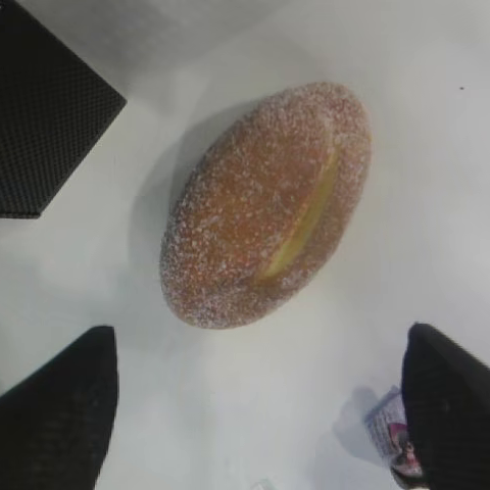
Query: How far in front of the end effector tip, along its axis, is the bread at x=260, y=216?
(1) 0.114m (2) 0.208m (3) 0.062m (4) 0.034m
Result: (3)
